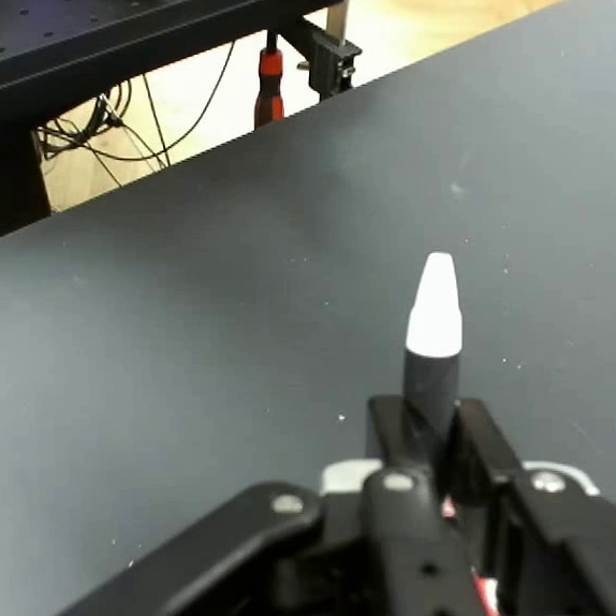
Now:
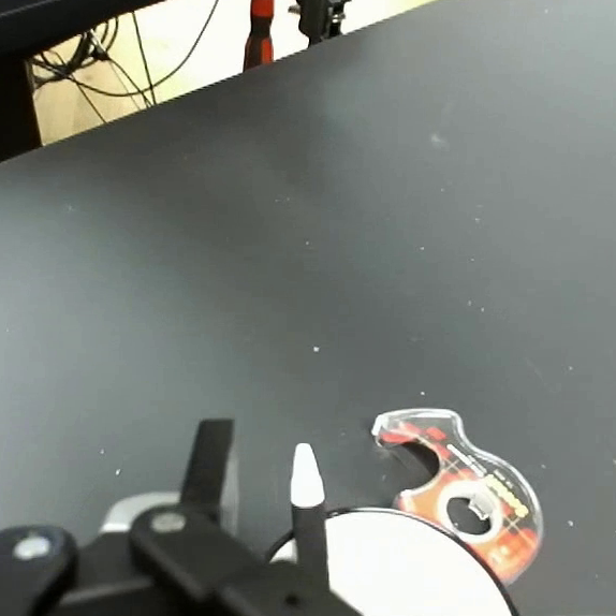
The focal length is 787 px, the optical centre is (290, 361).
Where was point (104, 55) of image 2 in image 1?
[118, 121]
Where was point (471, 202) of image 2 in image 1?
[498, 252]
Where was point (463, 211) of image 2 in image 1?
[490, 263]
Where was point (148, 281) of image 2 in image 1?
[161, 352]
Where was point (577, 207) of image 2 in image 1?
[611, 252]
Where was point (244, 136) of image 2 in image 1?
[256, 196]
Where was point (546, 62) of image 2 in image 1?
[566, 105]
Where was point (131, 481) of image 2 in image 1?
hidden
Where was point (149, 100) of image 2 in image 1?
[163, 162]
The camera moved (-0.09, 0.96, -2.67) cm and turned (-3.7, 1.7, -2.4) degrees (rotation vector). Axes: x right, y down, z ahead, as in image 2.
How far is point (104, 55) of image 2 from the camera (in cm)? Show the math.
Match in image 1: (118, 121)
Lens distortion: small
Without the rotation = (118, 121) rotated by (3.7, -1.7, 2.4) degrees = (101, 55)
Disparity in x = 101 - 104 = -3 px, too small to triangulate
Estimated depth ~ 158.6 cm
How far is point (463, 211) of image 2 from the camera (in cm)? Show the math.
Match in image 1: (490, 263)
Lens distortion: small
Without the rotation = (490, 263) rotated by (3.7, -1.7, 2.4) degrees = (472, 220)
Disparity in x = 472 - 463 = 9 px, too small to triangulate
Estimated depth ~ 48.6 cm
